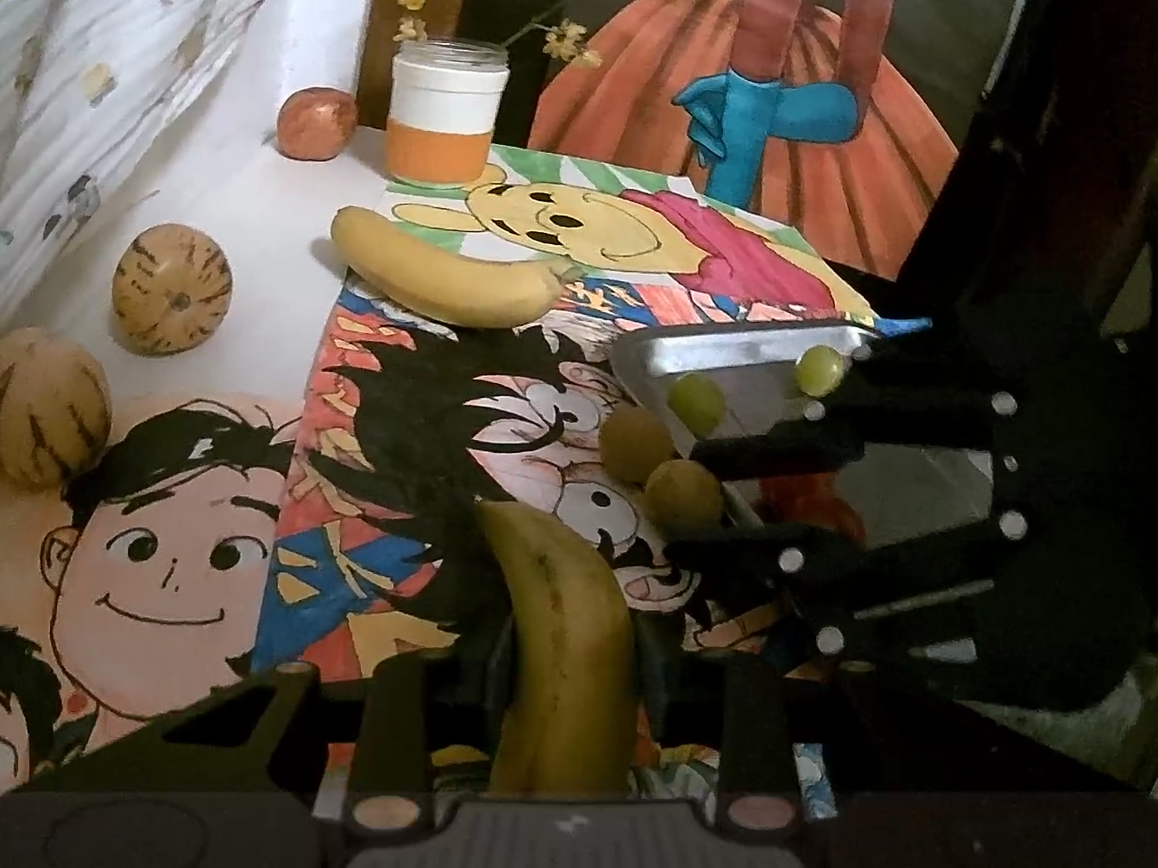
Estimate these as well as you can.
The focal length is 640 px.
**Question:** Which direction, right or left, would a camera pan that heads away from the red fruit at (315, 122)?
[A] left [B] right
**Answer:** [B]

**Question:** Facing the camera, which way do I nudge the yellow-brown banana so it gets nearer the red fruit at (315, 122), my right or left?
[A] left [B] right
**Answer:** [B]

**Question:** Putting the brown fruit at (684, 492) into the spot the orange-and-white jar currently occupies means moving it which way in the image, right or left?
[A] left [B] right
**Answer:** [A]

**Question:** Would an on-camera flash light the orange-and-white jar less strongly than the yellow-brown banana?
[A] no [B] yes
**Answer:** [B]

